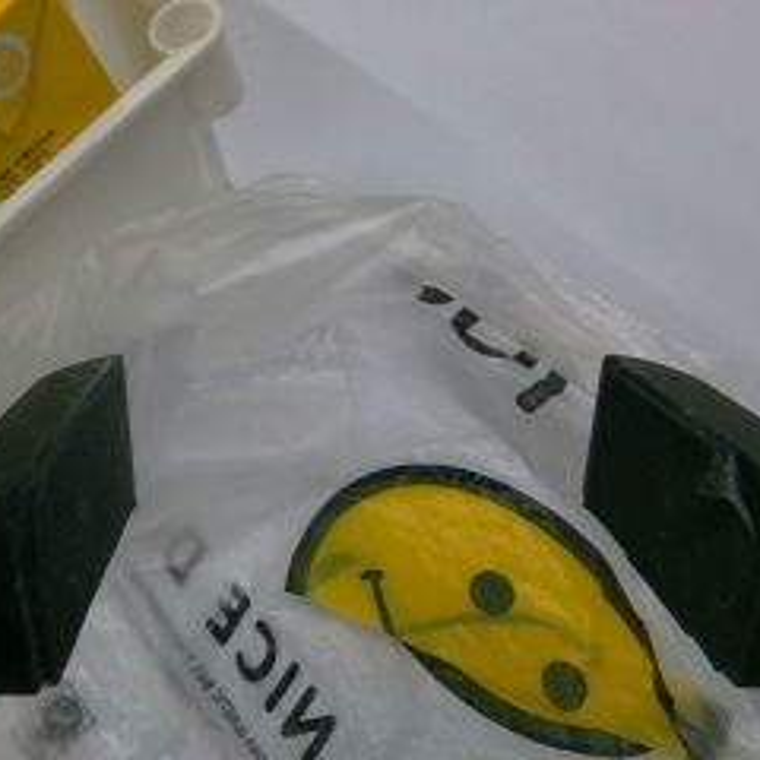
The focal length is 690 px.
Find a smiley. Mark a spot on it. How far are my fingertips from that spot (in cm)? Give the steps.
Where the fingertips would meet: at (376, 419), depth ≈ 11.2 cm
Smiley: at (438, 555), depth ≈ 19.1 cm
Ahead = object depth - fingertip depth = 19.1 - 11.2 = 7.9 cm
Right of the fingertips ≈ 2.4 cm
Down from the fingertips ≈ 4.2 cm
Total distance = √(ahead² + right² + down²) = √(7.9² + 2.4² + 4.2²) = 9.3 cm
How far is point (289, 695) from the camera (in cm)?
18.8
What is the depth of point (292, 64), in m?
0.263
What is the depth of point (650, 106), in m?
0.228
